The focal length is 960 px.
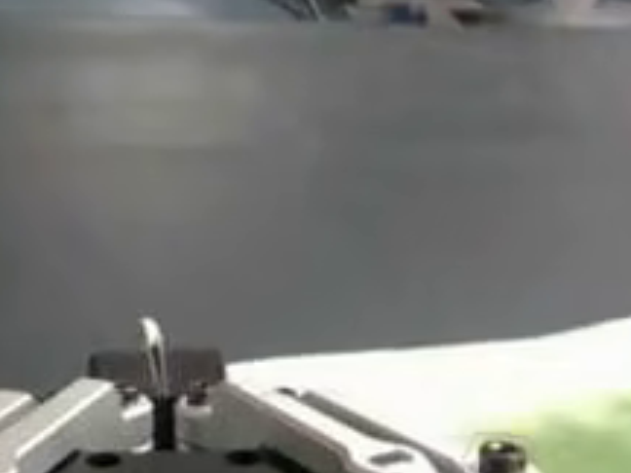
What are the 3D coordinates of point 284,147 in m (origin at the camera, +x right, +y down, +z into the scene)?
(-0.016, -0.042, 0.456)

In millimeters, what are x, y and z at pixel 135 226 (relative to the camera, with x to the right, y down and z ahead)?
(-74, -4, 391)

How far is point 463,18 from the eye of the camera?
240.6cm

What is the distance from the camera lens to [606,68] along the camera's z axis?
0.58m

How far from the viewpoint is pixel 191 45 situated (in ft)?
1.67

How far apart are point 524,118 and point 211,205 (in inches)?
7.61

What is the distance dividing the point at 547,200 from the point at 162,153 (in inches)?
7.00

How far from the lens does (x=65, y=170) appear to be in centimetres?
40.6

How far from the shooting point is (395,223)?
43.0 cm

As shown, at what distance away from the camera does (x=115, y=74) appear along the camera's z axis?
1.542 ft

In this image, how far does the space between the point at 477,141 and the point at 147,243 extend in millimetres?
190

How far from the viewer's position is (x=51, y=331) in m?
0.34

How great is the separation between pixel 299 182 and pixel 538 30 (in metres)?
0.24

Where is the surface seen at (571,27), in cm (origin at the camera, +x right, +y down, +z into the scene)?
(15.2, -12.9, 61.8)

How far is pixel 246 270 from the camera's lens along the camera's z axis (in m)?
0.39

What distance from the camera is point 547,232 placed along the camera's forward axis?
452mm
